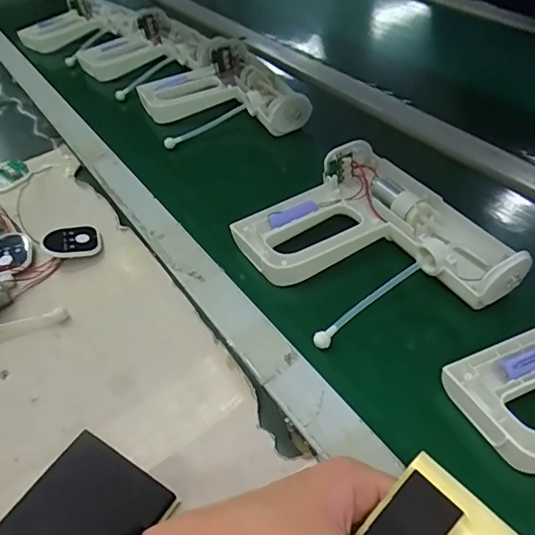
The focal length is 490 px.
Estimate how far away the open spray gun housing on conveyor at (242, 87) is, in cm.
69.8
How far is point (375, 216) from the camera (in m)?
0.427
